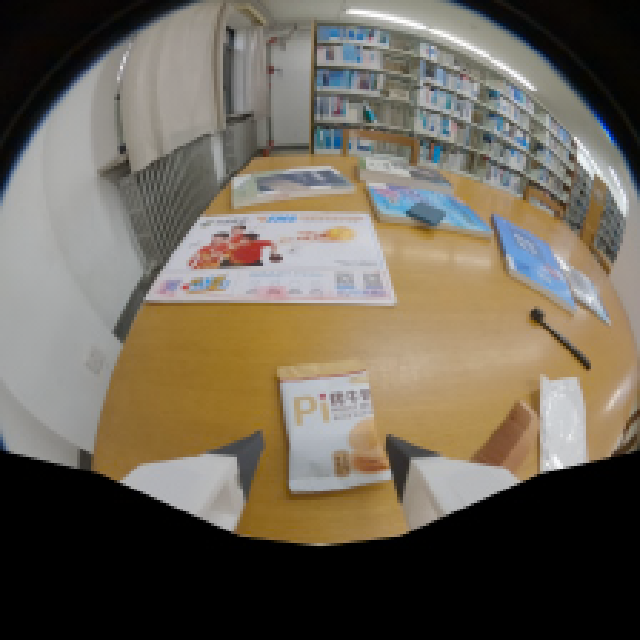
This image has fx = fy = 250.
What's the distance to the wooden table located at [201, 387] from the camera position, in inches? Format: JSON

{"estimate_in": 8.2}

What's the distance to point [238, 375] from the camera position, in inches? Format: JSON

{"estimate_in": 8.6}

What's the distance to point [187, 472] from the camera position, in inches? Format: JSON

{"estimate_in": 3.0}

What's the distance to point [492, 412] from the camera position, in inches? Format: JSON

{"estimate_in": 7.5}

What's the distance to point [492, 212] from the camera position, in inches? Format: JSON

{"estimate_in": 20.8}

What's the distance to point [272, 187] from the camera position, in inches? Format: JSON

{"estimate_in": 18.4}

